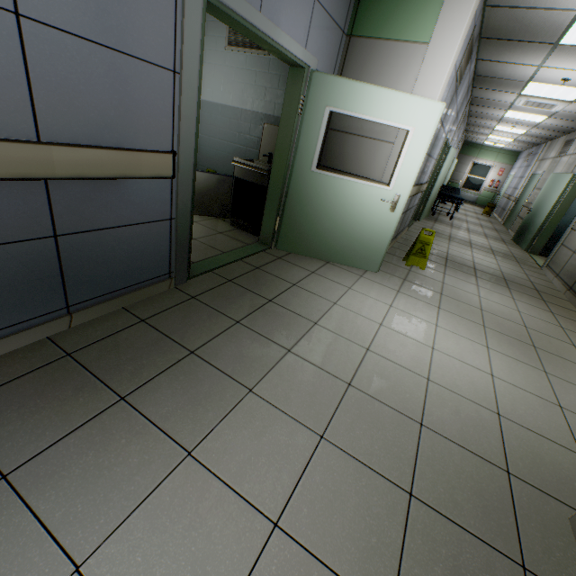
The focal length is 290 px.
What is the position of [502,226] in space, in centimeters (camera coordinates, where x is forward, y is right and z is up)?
(1195, 890, 256)

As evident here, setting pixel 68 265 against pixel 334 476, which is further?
pixel 68 265

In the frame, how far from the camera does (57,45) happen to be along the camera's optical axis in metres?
1.34

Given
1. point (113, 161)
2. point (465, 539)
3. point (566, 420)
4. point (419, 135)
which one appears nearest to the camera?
point (465, 539)

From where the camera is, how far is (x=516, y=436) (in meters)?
1.93

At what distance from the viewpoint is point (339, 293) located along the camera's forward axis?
324 cm

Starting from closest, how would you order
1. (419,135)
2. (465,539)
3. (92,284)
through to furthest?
1. (465,539)
2. (92,284)
3. (419,135)

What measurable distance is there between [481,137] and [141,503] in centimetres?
1840

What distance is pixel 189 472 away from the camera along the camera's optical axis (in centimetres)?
132

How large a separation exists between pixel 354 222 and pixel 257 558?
3.34 metres

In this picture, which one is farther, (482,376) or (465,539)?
(482,376)

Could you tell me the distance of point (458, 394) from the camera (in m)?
2.18

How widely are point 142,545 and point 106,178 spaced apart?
71.3 inches

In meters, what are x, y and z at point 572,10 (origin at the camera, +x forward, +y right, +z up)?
(3.24, 3.20, 3.12)

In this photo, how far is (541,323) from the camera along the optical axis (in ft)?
12.3

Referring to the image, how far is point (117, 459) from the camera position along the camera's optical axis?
130cm

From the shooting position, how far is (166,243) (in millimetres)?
2373

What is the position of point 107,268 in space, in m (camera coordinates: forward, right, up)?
(2.01, -1.26, 0.14)

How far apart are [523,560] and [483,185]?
21.0m

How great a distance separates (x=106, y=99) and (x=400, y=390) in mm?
2603

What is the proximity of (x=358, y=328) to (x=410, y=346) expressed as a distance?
49cm

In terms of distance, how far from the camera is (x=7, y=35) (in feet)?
3.94
